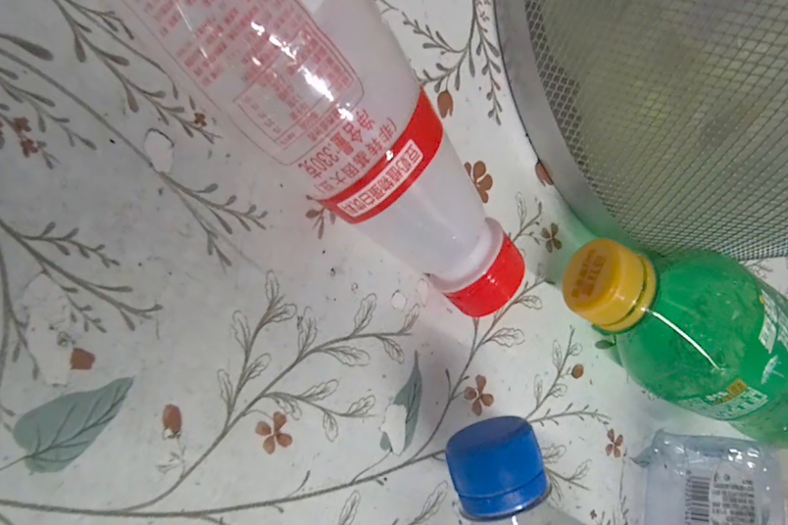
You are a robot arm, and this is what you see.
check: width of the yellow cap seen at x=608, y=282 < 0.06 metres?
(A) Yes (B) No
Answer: A
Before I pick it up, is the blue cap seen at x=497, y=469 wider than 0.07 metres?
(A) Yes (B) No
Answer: B
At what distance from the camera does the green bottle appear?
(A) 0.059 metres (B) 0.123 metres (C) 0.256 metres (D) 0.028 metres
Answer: C
